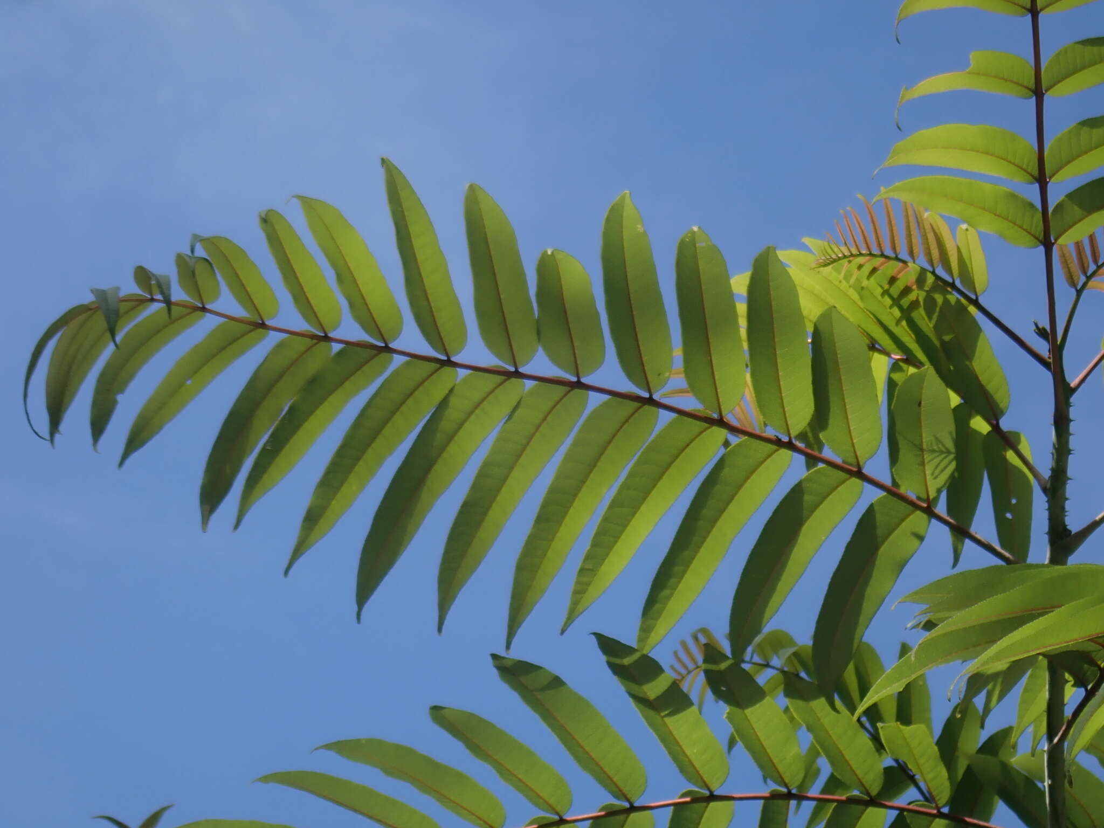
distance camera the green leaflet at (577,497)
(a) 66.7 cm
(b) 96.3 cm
(a) 66.7 cm
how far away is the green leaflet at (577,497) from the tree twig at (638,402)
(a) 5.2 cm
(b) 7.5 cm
(a) 5.2 cm
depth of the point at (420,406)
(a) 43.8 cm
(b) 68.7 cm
(b) 68.7 cm
